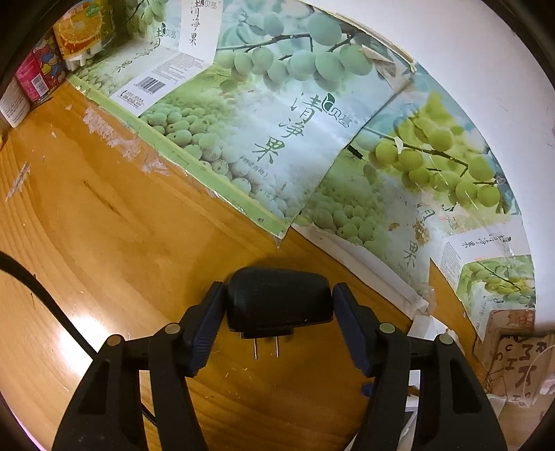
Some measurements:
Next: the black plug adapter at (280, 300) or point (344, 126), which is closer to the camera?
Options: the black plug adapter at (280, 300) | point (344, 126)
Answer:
the black plug adapter at (280, 300)
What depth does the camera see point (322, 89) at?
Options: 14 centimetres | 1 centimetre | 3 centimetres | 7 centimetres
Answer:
14 centimetres
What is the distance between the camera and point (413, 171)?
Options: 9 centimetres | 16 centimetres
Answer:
16 centimetres
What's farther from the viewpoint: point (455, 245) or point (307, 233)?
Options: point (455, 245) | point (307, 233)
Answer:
point (455, 245)
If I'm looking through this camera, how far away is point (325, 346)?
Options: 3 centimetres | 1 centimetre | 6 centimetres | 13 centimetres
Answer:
13 centimetres
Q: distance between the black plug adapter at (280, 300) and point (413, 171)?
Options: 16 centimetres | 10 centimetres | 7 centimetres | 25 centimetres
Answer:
16 centimetres
